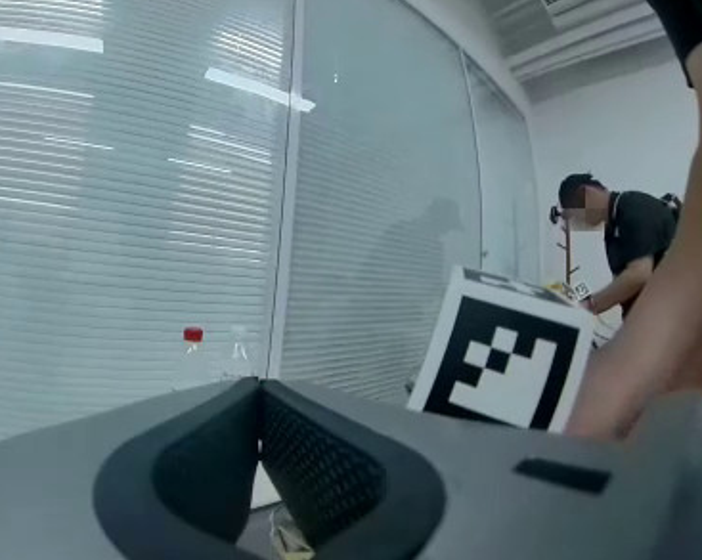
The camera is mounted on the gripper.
| depth at the spot at (85,77) | 14.3 inches |
| the spot at (255,41) camera distance | 25.2 inches |
| range to the spot at (364,333) | 37.8 inches |
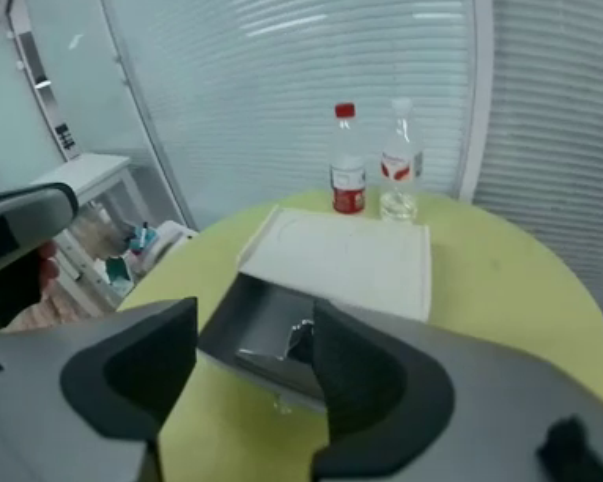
| depth at the spot at (236,229) | 21.0 inches |
| the spot at (240,164) camera distance | 30.6 inches |
| range to the spot at (93,161) | 38.9 inches |
